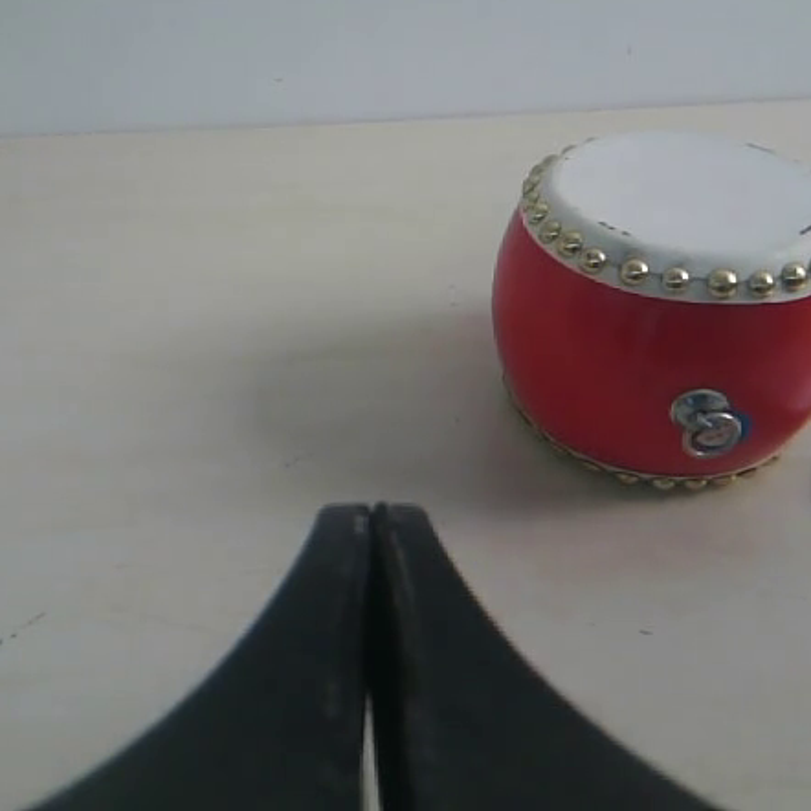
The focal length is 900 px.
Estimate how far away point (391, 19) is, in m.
0.598
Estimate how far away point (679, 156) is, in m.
0.352
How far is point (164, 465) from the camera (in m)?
0.368
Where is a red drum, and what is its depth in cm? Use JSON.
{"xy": [677, 323], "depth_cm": 29.9}
